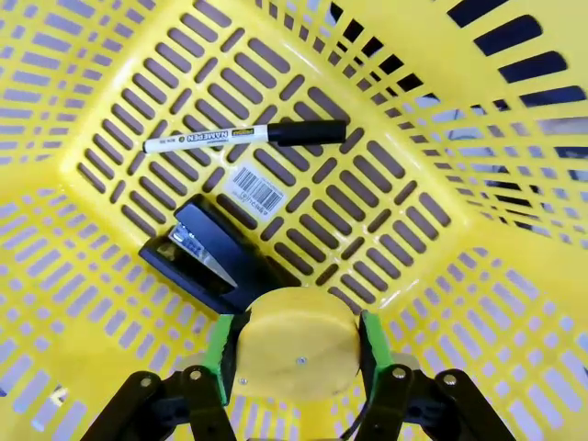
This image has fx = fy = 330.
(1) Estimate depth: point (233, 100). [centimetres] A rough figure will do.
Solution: Relative to the camera, point (233, 100) sits at a depth of 21 centimetres.
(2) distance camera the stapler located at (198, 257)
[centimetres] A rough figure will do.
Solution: The camera is separated from the stapler located at (198, 257) by 22 centimetres.
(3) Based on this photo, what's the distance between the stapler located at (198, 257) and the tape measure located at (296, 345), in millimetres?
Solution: The tape measure located at (296, 345) lies at a distance from the stapler located at (198, 257) of about 117 millimetres.
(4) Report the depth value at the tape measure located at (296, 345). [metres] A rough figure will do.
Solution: From where the picture was taken, the tape measure located at (296, 345) is about 0.13 metres away.
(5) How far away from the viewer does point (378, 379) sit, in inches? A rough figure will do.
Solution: Point (378, 379) lies at roughly 4 inches from the camera.
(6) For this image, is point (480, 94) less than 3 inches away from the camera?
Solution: No
